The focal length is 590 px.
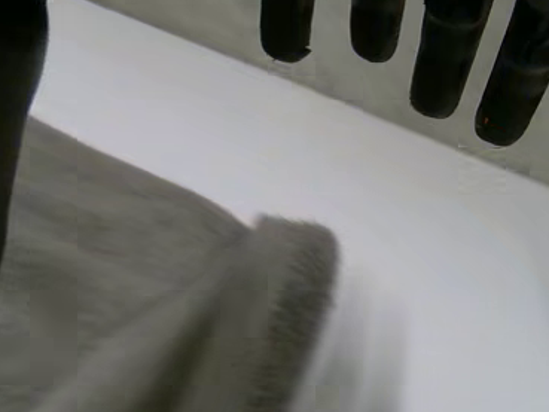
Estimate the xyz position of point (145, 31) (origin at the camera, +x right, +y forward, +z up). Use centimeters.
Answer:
(-13.9, 64.6, 18.6)

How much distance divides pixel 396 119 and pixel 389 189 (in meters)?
0.183

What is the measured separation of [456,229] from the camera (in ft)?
1.499

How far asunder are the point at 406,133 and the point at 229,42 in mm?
217

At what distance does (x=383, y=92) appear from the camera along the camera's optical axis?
64.5cm

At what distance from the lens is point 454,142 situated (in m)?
0.646

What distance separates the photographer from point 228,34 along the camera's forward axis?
25.95 inches

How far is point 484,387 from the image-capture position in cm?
29.1

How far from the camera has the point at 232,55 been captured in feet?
2.183

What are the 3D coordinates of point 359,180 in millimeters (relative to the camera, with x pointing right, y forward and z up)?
(69, 488, 20)

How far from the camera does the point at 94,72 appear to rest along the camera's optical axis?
50.5cm

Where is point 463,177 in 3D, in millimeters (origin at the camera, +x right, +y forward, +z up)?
(182, 575, 26)

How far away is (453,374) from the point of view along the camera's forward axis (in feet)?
0.958

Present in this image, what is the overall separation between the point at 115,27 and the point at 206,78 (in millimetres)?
128

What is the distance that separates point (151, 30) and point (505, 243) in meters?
0.431

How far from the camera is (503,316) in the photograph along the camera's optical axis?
36.1 cm
